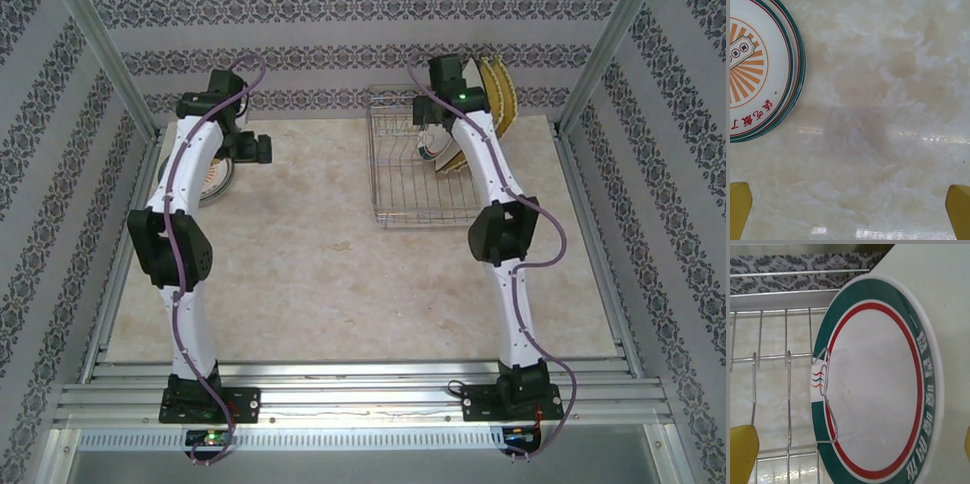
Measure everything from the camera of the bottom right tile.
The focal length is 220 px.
Relative to my fingers, the white square plate at <874, 390> is on my right.
The along-axis distance from the fingertips to the white square plate at <874, 390> works out to 7 cm.
